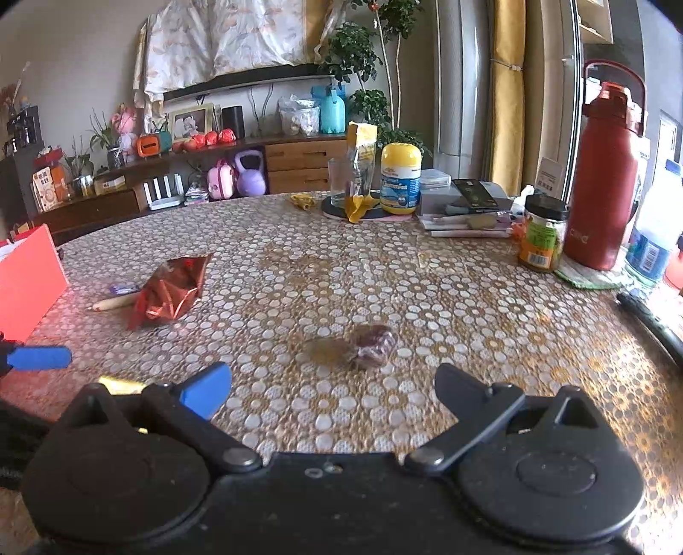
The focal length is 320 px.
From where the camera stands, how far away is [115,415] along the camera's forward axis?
6.1 cm

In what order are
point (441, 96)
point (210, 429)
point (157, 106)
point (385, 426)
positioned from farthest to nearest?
point (157, 106)
point (441, 96)
point (385, 426)
point (210, 429)

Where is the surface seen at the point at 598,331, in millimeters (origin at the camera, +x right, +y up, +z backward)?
(270, -42, -242)

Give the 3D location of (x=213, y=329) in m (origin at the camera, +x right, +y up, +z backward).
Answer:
(-0.113, -0.035, -0.278)

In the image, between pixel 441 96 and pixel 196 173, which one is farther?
pixel 196 173

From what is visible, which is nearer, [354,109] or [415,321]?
[415,321]

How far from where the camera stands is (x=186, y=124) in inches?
64.24

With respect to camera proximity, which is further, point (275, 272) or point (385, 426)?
point (275, 272)

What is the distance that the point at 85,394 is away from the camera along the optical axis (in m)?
0.067

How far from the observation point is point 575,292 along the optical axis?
0.300m

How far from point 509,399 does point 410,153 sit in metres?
0.428

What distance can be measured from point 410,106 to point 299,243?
1488 mm

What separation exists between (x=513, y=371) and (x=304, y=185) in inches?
59.44

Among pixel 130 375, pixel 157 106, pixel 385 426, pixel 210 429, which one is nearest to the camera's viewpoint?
pixel 210 429

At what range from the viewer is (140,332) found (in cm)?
27.4

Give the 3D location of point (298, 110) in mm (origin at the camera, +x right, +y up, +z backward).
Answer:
(-187, 903, -1409)

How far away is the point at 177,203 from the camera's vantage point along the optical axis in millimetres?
1665

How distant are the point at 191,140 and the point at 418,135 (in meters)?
1.214

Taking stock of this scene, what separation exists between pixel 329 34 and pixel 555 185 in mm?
1503

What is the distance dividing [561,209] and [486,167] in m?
1.273

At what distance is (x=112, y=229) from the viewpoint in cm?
54.3

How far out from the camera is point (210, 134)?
5.058 ft

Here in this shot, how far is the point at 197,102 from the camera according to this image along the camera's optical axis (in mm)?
1580
